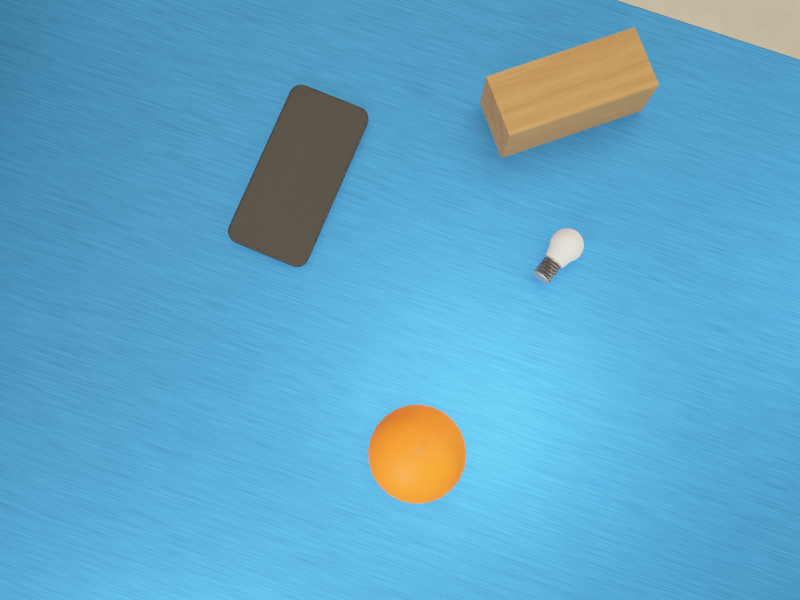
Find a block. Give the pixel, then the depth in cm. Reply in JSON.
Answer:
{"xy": [568, 92], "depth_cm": 80.4}

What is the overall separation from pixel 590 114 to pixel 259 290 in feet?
0.995

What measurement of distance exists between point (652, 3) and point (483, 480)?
111.3 centimetres

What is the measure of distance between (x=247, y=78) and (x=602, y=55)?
29.5 centimetres

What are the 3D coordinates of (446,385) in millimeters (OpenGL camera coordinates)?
(37, -69, -820)

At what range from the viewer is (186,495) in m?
0.803

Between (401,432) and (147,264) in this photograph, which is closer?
(401,432)

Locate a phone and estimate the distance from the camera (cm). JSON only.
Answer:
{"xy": [298, 175], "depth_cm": 84.0}

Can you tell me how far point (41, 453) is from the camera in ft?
2.647

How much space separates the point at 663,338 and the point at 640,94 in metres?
0.197

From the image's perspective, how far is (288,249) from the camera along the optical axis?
830 millimetres

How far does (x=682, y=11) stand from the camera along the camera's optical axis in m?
1.658

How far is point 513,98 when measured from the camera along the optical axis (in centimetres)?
80.3

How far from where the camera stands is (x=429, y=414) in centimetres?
76.0

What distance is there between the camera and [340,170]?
33.13 inches

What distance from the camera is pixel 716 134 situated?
86.0 cm

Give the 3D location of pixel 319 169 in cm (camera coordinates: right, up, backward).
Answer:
(-6.6, 10.8, -84.2)

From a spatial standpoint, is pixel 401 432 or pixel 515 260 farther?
pixel 515 260
